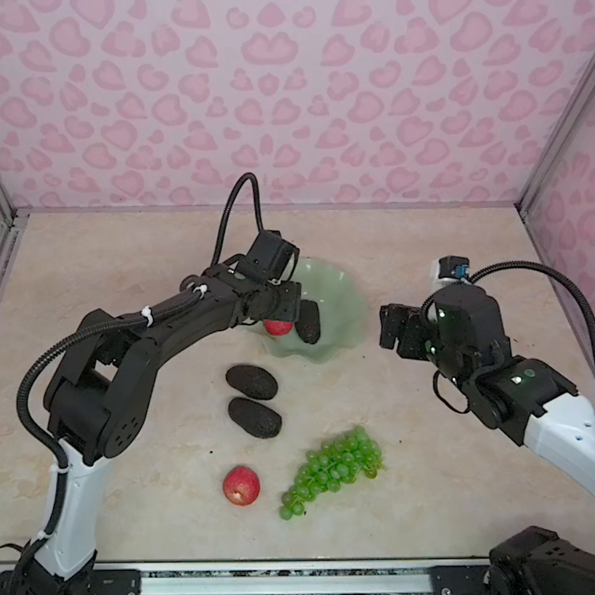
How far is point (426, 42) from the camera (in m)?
0.975
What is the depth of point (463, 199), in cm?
126.2
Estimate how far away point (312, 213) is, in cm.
122.1
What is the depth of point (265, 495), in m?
0.835
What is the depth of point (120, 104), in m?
1.067
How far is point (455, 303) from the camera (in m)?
0.612
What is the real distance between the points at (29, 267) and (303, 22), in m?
0.729
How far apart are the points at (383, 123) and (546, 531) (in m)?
0.751
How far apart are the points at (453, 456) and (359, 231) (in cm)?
50.0
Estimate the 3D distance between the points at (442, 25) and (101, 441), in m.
0.873
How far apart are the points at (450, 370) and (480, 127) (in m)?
0.659
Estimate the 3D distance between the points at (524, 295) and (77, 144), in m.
0.956
